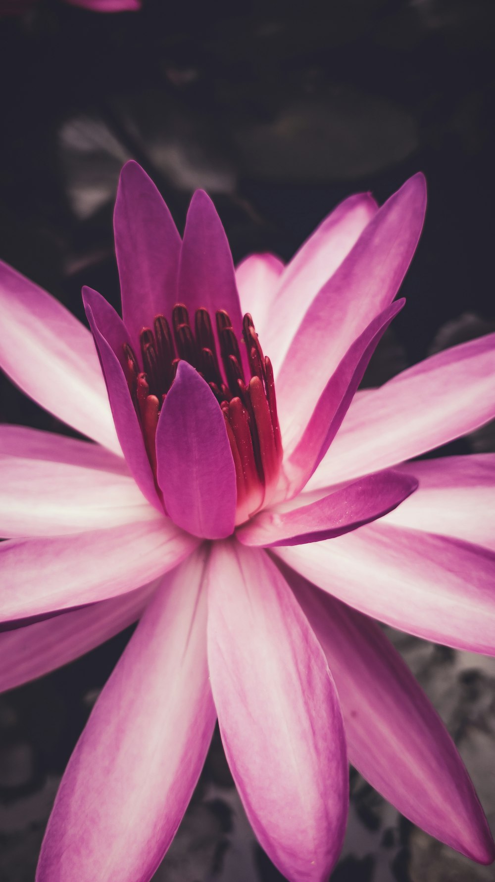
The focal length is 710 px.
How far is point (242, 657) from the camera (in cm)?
9.7
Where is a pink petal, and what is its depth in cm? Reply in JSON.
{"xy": [350, 304], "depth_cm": 11.9}
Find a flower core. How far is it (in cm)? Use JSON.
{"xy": [224, 386], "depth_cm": 11.4}
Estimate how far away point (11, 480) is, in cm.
11.0
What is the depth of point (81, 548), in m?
0.10
